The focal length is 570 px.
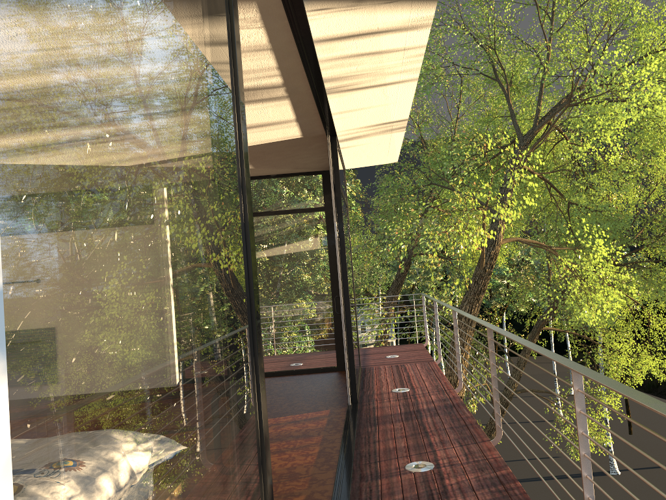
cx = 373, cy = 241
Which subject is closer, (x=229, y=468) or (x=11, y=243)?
(x=11, y=243)

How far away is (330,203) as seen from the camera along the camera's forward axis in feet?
23.5

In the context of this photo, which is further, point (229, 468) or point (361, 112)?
point (361, 112)

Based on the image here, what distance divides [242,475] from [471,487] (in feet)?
8.19

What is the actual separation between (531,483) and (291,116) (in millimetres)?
28845

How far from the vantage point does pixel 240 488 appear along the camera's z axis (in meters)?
0.87

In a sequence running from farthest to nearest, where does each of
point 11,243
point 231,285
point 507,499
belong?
point 507,499 → point 231,285 → point 11,243

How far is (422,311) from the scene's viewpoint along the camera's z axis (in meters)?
42.9

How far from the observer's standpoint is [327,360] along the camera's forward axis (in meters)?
7.07

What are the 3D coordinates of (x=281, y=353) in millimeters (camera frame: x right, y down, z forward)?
(-1125, 1382, 7072)

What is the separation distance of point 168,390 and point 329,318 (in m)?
6.54

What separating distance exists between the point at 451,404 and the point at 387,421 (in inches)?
26.3

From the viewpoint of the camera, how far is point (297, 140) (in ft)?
17.4

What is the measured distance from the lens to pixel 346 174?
2684 centimetres

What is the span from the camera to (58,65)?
1.43ft

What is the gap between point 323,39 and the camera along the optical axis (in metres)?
3.21

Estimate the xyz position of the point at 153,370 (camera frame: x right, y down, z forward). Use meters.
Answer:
(-0.22, 0.13, 0.57)

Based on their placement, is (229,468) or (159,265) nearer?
(159,265)

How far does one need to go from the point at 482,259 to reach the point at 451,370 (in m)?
2.02

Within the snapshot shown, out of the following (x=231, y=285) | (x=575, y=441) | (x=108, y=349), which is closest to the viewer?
(x=108, y=349)

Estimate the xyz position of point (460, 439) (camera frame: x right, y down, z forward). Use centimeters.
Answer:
(60, 135, 392)

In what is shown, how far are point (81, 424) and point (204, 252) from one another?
14.8 inches

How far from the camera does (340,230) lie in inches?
210
